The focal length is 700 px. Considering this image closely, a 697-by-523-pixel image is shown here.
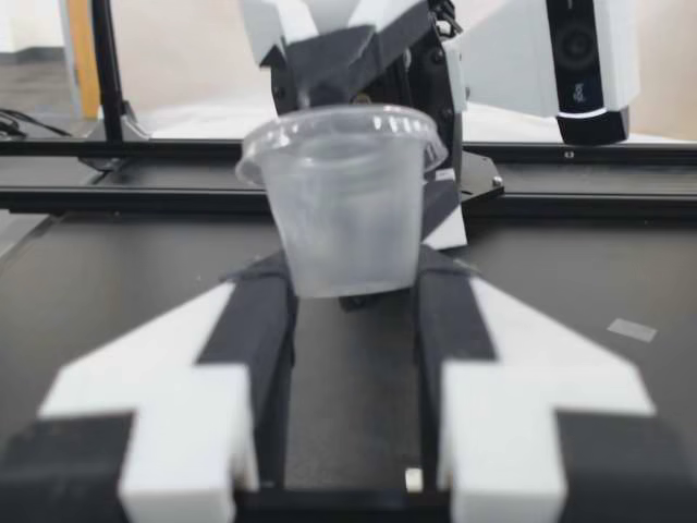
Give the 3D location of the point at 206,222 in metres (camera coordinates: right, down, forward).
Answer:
(-0.129, -0.045, 0.647)

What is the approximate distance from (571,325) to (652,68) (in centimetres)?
55.6

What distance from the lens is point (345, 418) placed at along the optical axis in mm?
372

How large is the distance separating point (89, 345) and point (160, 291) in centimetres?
8.3

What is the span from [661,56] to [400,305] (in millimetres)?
593

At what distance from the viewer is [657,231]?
62.0 cm

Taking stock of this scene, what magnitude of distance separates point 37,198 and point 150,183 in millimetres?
116

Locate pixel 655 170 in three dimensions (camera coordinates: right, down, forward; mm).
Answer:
(340, -111, 761)

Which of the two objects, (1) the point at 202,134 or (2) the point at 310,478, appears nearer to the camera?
(2) the point at 310,478

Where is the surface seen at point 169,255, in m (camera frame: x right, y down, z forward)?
(-0.146, -0.013, 0.575)

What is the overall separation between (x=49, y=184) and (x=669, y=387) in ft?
2.113

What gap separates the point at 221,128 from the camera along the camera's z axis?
89.9 centimetres

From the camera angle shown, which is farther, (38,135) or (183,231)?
(38,135)

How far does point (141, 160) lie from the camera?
0.837 metres

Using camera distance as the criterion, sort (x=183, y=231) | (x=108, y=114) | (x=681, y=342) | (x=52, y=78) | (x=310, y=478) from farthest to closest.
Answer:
(x=52, y=78), (x=108, y=114), (x=183, y=231), (x=681, y=342), (x=310, y=478)

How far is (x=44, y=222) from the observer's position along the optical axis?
2.144 ft

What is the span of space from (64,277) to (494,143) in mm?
490

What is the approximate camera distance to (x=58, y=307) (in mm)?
488

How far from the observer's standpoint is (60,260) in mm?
566

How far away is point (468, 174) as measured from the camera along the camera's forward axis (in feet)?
2.166

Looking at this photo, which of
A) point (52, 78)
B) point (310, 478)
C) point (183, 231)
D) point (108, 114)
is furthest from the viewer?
point (52, 78)

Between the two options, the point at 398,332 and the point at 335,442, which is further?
the point at 398,332

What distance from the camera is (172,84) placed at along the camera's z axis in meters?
0.879
